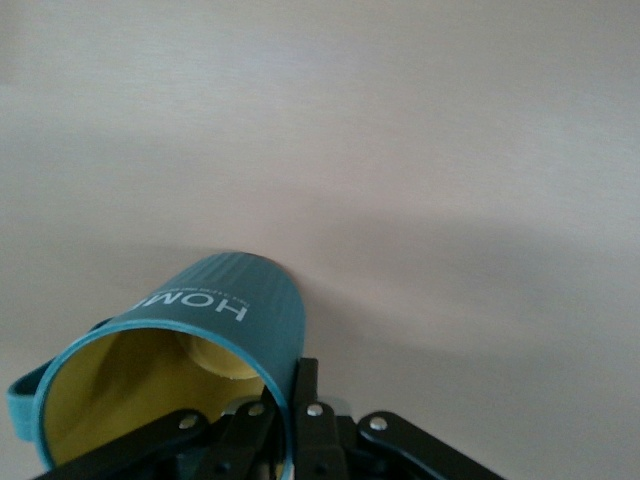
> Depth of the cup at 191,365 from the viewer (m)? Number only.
0.206
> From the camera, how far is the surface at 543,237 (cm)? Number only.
19.3
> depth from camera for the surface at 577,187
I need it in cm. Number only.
18.7
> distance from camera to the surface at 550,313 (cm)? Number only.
20.1
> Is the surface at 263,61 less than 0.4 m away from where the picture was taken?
Yes.
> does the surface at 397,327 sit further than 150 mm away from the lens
Yes.
